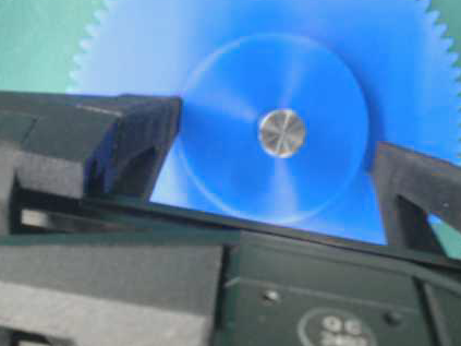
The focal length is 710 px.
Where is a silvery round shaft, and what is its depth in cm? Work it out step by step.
Pixel: (280, 131)
Opposite edges: (282, 109), (282, 157)
Apparent size = 157 − 109 = 48 px
Actual size ≈ 1.2 cm
Distance = focal length × actual size / apparent size = 710 × 1.2 / 48 = 17.8 cm
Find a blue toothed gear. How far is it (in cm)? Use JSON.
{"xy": [271, 12], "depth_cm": 17.3}
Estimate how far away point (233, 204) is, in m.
0.18
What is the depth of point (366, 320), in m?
0.09
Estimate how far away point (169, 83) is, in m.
0.17
